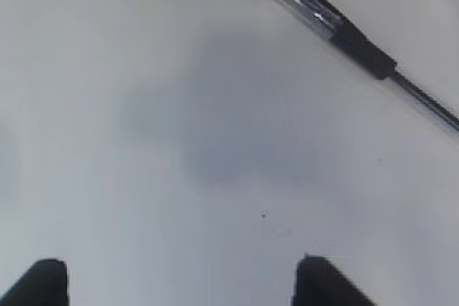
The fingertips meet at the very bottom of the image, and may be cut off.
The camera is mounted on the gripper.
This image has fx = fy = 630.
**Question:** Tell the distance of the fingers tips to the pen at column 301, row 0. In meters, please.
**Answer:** 0.193 meters away.

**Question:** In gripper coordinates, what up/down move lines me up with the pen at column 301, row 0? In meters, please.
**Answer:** It's 0.029 meters up.

